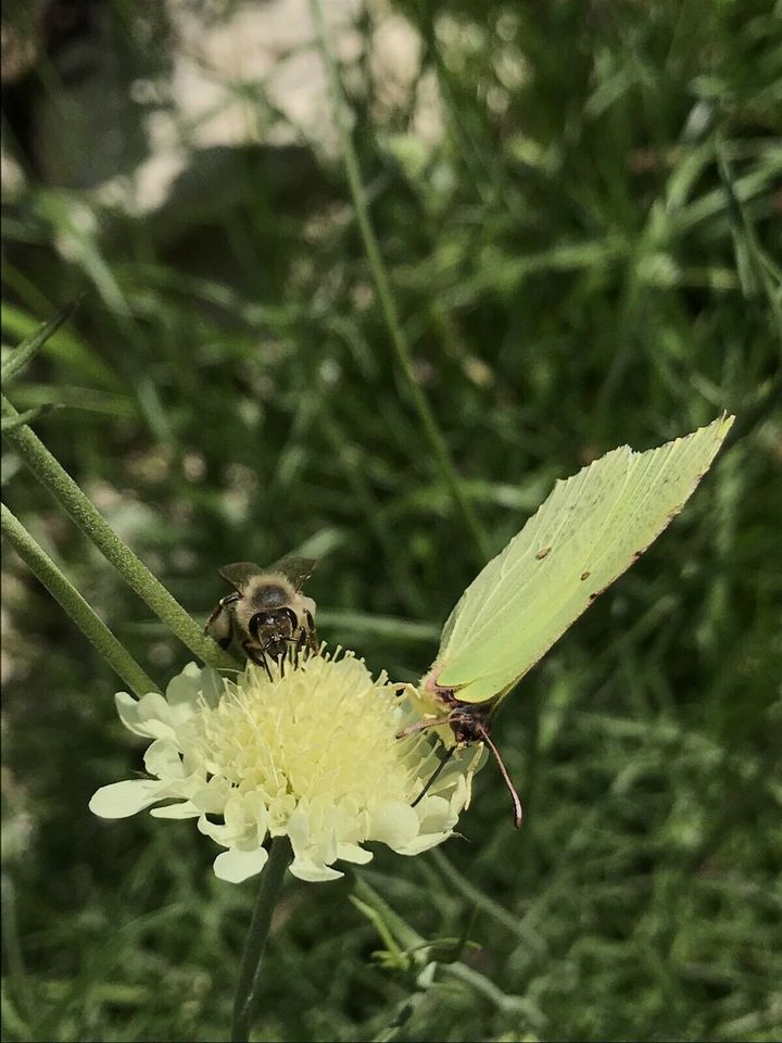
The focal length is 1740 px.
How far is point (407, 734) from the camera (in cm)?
12.3
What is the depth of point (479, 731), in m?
0.121
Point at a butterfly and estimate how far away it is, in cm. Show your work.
Position in the image: (555, 580)
Edge pixels: (421, 795), (724, 414)
Size in pixels = √((724 − 421)² + (795 − 414)²) = 487 px
Real size ≈ 3.4 cm
Distance from the camera = focal length × real size ÷ size in pixels = 1740 × 3.4 ÷ 487 = 12.1 cm
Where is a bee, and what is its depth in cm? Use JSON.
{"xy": [266, 611], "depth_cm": 12.5}
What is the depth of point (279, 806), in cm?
11.8
